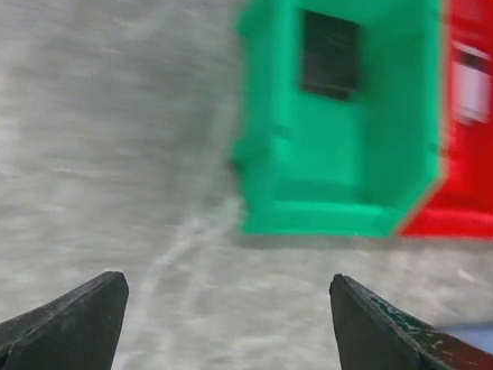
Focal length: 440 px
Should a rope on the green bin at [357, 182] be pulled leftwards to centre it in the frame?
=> Yes.
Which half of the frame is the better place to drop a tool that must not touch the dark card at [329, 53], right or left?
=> Left.
